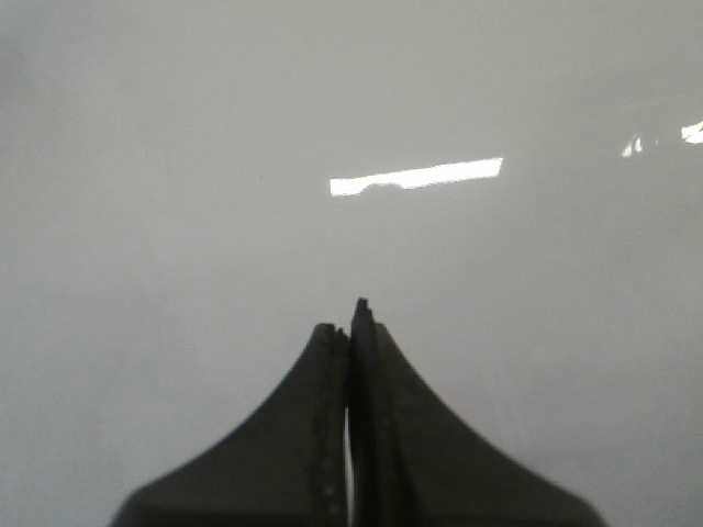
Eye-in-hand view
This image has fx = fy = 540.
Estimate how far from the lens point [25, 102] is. The camera is 354 mm from point [25, 102].
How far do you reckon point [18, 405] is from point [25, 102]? About 198 mm.
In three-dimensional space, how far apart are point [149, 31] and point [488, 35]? Straight line: 232 mm.
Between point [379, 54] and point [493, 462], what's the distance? Straight line: 345 mm.
